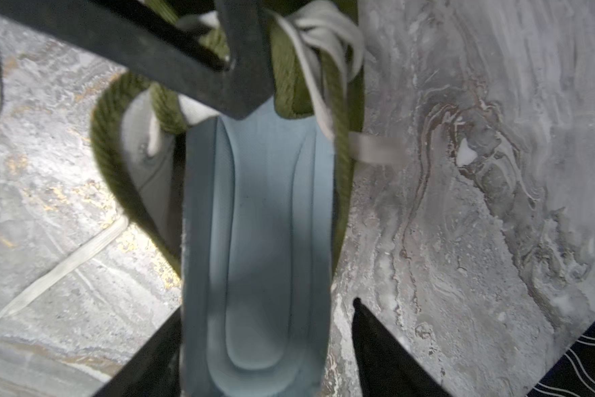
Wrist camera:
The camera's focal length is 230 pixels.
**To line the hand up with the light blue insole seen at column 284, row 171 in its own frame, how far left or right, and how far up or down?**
Go 0.4 centimetres to the right and 5.2 centimetres up.

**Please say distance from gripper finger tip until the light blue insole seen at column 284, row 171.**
Looks like 5.8 centimetres.

